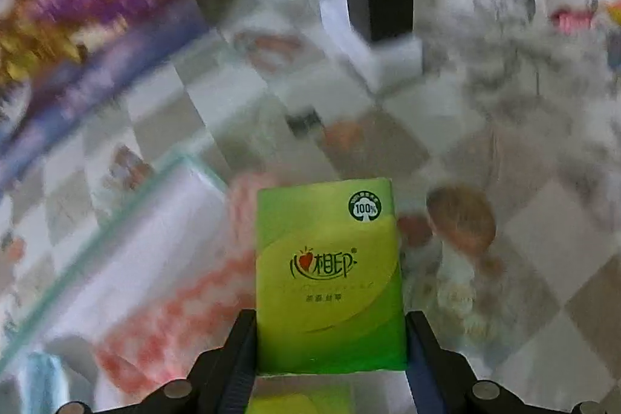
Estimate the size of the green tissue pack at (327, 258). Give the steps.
Real size ≈ 6.2 cm
Edge pixels: (324, 182), (333, 373)
Size in pixels = √((333 − 324)² + (373 − 182)²) = 191 px
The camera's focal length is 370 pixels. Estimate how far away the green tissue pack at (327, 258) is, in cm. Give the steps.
Distance from the camera = focal length × real size / size in pixels = 370 × 6.2 / 191 = 12.0 cm
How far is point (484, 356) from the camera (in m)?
0.191
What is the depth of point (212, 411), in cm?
7.3
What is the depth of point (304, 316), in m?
0.110
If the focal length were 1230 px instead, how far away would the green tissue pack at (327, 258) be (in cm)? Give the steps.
Distance from the camera = focal length × real size / size in pixels = 1230 × 6.2 / 191 = 39.9 cm
